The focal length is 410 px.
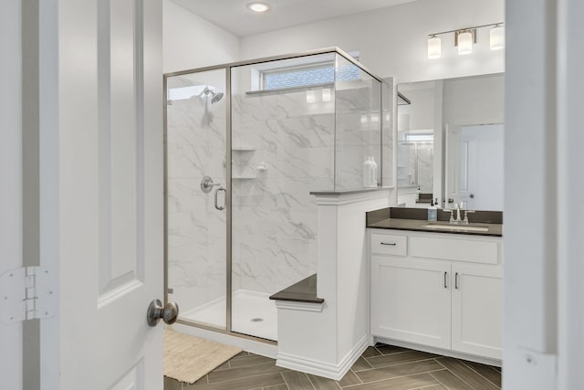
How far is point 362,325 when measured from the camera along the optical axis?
2.99 meters

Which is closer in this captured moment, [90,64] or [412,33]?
[90,64]

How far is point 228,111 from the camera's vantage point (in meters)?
3.34

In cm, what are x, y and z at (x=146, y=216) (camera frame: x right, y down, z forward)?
(-37, 6, 105)

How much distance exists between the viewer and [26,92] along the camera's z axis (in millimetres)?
754

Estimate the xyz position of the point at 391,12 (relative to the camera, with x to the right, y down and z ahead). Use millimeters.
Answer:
(866, -1582, 3594)

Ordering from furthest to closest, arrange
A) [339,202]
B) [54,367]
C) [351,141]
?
[351,141]
[339,202]
[54,367]

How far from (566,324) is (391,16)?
12.1ft

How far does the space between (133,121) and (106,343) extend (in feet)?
1.66

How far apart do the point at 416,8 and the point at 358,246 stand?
2.08m

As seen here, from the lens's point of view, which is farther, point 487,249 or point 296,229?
point 296,229

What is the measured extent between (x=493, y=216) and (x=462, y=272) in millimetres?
734

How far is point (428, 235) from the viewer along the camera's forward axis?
9.39ft

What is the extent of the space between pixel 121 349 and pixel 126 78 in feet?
2.05

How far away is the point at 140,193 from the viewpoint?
1.03 meters

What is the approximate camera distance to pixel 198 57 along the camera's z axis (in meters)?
3.82

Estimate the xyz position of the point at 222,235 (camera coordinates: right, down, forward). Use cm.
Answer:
(-60, 34, 355)

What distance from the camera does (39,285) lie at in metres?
0.74

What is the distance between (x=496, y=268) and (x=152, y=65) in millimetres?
2446

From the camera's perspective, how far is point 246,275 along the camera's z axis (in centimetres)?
397

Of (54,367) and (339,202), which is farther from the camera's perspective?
(339,202)

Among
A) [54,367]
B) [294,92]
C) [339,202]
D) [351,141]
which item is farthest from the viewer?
[294,92]

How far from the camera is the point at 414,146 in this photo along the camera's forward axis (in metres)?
3.54
